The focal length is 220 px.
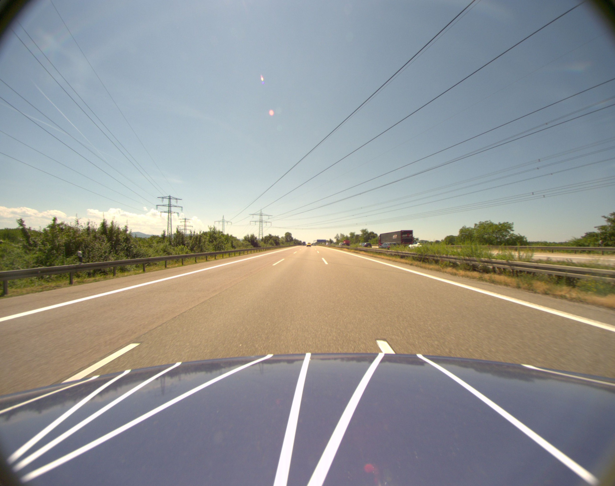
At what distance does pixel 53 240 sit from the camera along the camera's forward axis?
473 inches

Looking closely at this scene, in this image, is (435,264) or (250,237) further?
(250,237)

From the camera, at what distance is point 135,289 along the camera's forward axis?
8.56m

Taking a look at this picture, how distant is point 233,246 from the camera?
39.0m

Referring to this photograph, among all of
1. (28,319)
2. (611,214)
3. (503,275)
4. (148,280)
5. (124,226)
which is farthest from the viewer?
(611,214)

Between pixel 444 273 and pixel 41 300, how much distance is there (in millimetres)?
15555

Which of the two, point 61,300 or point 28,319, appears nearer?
point 28,319

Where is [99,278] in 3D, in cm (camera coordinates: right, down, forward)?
(-1193, 189, 1228)

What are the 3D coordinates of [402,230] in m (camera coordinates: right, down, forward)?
(19.77, -3.19, 45.59)

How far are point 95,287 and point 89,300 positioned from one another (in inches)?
112

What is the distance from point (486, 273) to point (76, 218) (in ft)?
81.5

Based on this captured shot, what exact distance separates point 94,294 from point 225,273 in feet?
18.0

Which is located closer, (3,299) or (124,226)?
(3,299)

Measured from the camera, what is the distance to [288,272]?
12017mm

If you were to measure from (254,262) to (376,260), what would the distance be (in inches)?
404

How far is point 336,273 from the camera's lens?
35.8 feet

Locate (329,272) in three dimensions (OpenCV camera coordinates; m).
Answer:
(1.14, 1.45, 11.81)

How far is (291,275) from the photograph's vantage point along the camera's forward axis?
10.8 m

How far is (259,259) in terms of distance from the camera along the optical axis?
71.5ft

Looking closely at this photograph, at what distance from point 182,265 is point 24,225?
815 centimetres

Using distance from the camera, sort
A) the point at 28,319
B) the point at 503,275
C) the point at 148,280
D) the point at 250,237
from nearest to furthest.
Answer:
the point at 28,319
the point at 503,275
the point at 148,280
the point at 250,237

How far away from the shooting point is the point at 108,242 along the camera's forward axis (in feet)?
52.3

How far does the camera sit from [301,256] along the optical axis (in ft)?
83.2
